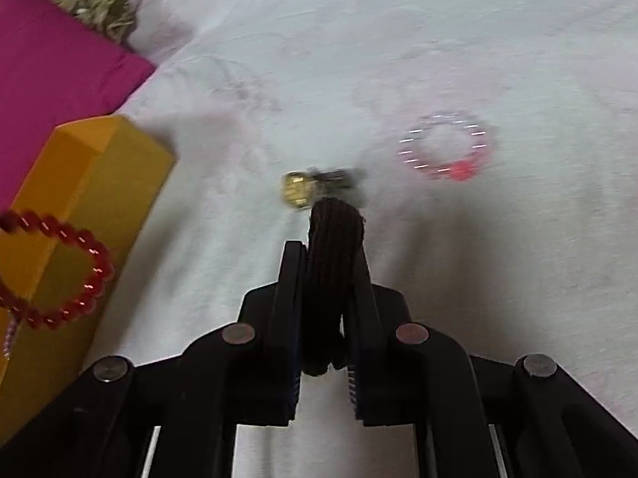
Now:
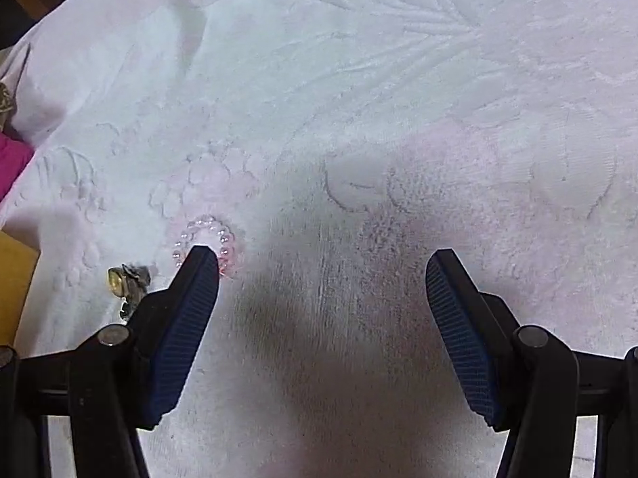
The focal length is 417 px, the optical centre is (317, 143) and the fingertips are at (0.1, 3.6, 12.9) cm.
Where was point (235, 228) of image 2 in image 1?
[485, 124]
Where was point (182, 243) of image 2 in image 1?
[412, 139]
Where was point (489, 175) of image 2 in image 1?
out of view
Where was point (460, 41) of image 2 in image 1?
out of view
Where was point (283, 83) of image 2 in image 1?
out of view
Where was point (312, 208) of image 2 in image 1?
[578, 107]
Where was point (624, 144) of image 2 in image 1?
out of view
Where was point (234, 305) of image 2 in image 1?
[490, 204]
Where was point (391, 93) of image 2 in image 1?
[632, 14]
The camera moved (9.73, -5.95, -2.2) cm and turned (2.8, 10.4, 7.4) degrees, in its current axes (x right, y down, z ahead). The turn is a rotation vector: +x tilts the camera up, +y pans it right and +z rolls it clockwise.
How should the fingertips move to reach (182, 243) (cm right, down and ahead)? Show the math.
Same point in image 1: (412, 139)
Lens distortion: small
Without the rotation = (412, 139) rotated by (-2.8, -10.4, -7.4) degrees = (335, 152)
Disparity in x = 335 - 182 = 153 px
Pixels from centre = 335 - 317 = 18 px
Depth = (focal length * move right - pixels from centre * move ahead) / disparity = (417 * 9.73 - 18 * (-2.2)) / 153 = (4057.41 - (-39.6)) / 153 = 4097.01 / 153 = 26.8 cm
Right of the camera ≈ -9.2 cm
Down from the camera ≈ 6.8 cm
Offset = (right, down, depth) - fingertips = (-9.2, 6.8, 26.8) - (0.1, 3.6, 12.9) = (-9.3, 3.2, 13.9) cm
If I closed now, would that point be between the fingertips? no
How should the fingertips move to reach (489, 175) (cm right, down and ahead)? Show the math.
Same point in image 1: out of view, so can't triangulate
Depth by eye ≈ 18.9 cm
Right of the camera ≈ 8.3 cm
Down from the camera ≈ 1.5 cm
Offset = (right, down, depth) - fingertips = (8.3, 1.5, 18.9) - (0.1, 3.6, 12.9) = (8.2, -2.1, 6.0) cm
If I closed now, would that point be between the fingertips? no
